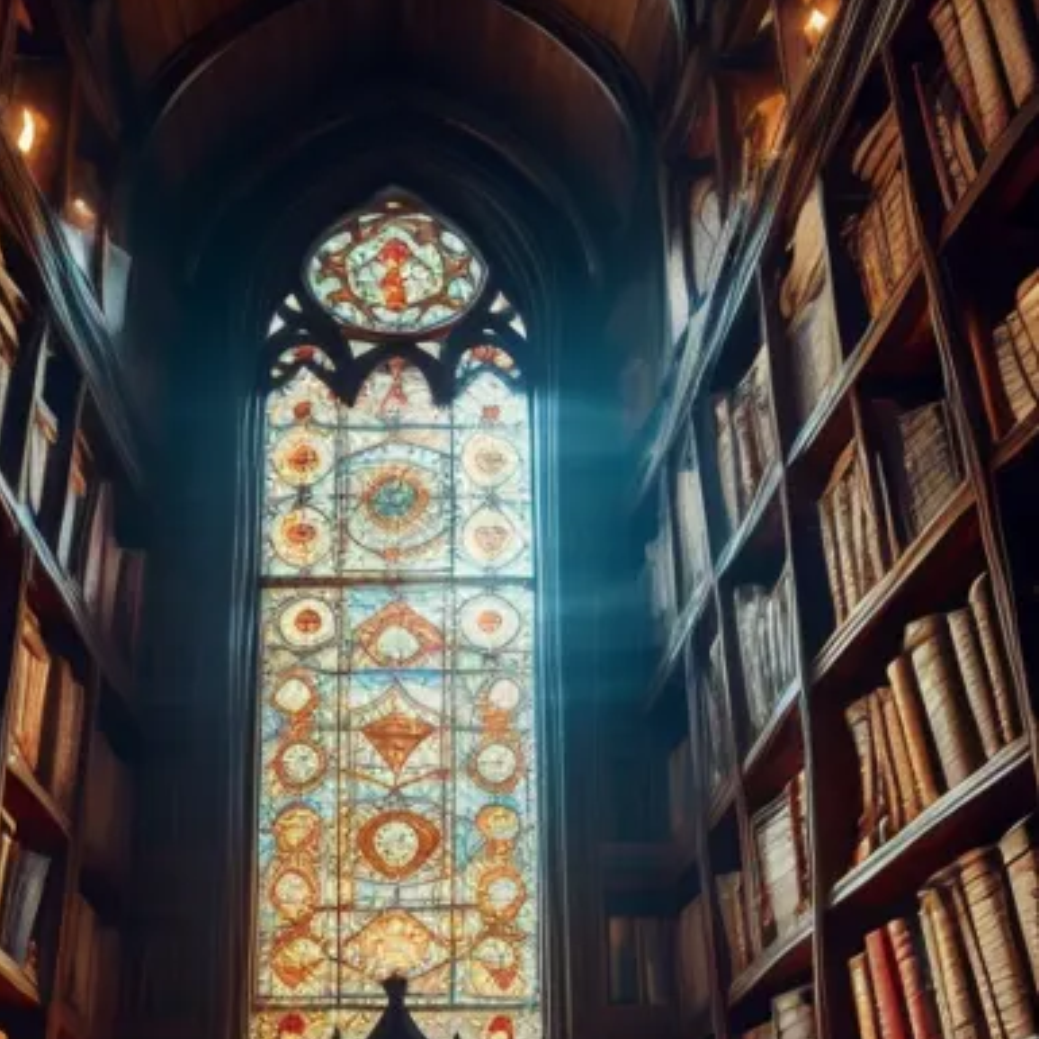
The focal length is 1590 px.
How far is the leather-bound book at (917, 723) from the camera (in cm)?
346.3
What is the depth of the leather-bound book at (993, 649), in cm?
314.7
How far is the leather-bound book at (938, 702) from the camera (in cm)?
331.6
